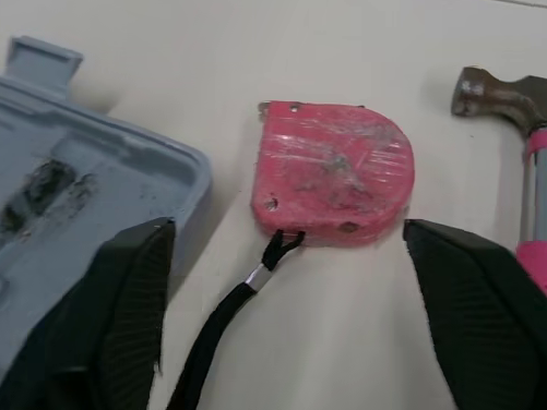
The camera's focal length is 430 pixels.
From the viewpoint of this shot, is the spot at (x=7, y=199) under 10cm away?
no
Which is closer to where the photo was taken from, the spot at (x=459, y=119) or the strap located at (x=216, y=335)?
strap located at (x=216, y=335)
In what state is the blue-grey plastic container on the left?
It is open, with its interior exposed.
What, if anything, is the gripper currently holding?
Nothing at all.
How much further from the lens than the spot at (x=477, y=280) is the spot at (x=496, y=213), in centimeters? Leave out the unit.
7.7
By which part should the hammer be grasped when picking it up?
By its handle.
